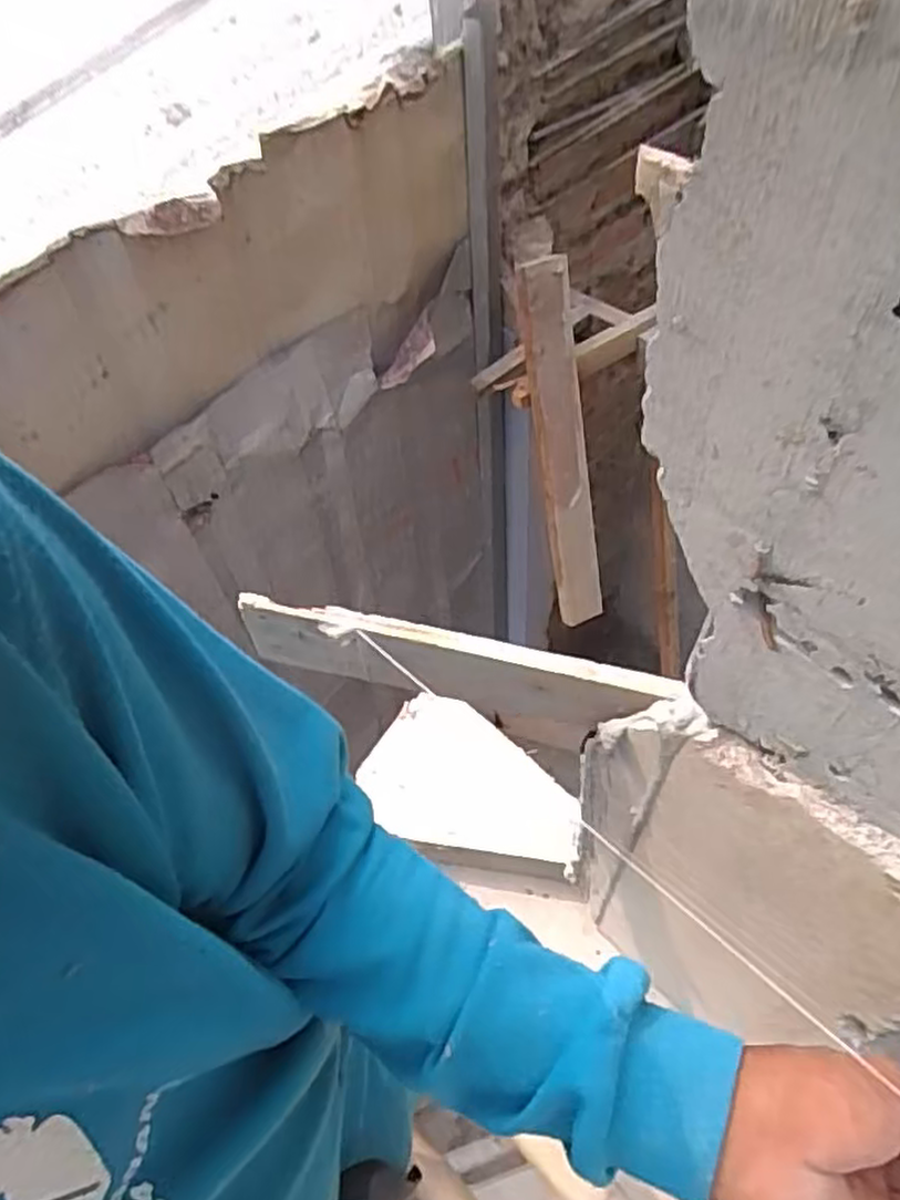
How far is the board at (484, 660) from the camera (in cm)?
44.9
